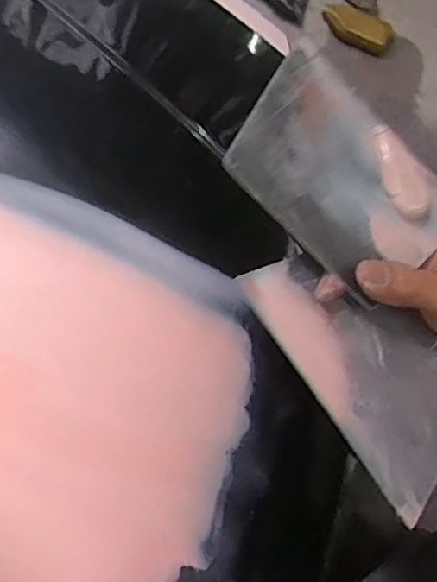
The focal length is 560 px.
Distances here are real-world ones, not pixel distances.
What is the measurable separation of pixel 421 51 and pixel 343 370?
1706mm

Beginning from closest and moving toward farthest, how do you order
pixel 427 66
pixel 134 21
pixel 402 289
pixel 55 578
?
pixel 402 289 → pixel 55 578 → pixel 134 21 → pixel 427 66

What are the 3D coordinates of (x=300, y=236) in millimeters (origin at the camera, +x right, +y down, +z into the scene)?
(43, -29, 290)

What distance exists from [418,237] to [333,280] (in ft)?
0.21

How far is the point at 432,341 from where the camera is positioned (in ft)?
1.06

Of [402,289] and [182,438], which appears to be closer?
[402,289]

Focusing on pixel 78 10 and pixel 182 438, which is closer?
pixel 182 438

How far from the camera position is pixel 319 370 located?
0.29 m

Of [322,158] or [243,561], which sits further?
[243,561]

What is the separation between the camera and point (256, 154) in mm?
290

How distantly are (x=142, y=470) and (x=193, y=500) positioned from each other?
41mm

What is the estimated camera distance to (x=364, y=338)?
12.08 inches

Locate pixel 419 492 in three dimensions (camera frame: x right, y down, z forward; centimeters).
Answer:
(10.1, 10.1, 28.6)

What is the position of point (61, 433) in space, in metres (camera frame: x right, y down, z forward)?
(-0.105, 0.096, 0.382)

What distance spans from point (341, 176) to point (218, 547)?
25.7 centimetres

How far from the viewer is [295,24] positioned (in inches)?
68.82

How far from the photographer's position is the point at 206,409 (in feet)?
1.33

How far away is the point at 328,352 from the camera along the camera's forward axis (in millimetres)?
294

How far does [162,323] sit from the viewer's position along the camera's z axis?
1.332 ft

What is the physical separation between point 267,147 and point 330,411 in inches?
5.53

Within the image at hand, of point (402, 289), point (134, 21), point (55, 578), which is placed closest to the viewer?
point (402, 289)

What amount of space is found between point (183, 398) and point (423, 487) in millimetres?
174

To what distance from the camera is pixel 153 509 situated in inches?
15.08
